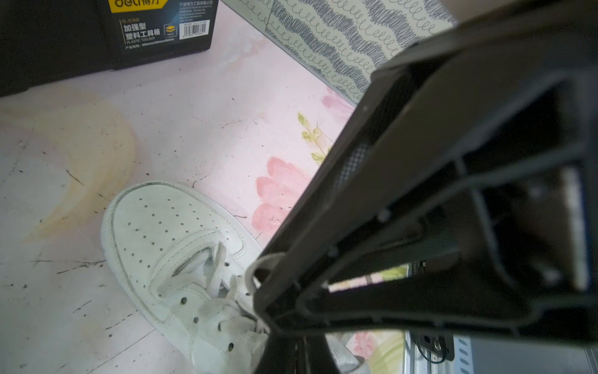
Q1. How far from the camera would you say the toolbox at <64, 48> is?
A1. It's about 18.8 centimetres away.

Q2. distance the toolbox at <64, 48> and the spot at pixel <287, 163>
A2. About 24.2 centimetres, straight-line.

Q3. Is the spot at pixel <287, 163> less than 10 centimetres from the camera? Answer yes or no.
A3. No.

